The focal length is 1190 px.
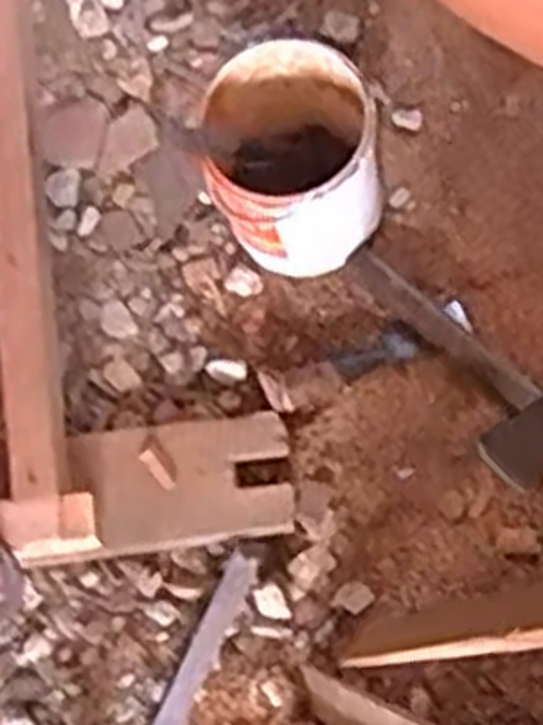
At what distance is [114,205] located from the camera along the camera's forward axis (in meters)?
1.376

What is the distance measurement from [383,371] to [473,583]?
250 mm

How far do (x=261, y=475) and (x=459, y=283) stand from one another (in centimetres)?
31.0

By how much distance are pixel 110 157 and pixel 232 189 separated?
0.816ft

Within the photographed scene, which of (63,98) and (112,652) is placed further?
(63,98)

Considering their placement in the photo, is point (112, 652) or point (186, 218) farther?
point (186, 218)

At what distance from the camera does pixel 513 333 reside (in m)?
1.292

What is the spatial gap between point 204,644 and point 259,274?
0.416m

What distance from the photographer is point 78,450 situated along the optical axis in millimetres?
1274

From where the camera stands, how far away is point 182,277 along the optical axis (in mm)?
1357

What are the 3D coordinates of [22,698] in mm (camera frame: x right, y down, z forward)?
(-260, 351, 1228)

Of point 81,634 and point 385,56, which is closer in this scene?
point 81,634

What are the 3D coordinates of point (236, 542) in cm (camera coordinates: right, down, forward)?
(-3.8, 19.5, 127.6)

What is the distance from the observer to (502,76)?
1.351 m

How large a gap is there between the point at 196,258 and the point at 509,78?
0.405 m

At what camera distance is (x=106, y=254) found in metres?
1.361

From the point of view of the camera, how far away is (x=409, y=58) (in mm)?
1383

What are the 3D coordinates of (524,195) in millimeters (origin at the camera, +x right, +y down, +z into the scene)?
(282, -186, 1330)

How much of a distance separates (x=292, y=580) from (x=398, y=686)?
15.8 centimetres

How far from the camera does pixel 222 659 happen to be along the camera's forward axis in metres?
1.229

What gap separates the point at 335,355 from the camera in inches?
52.18
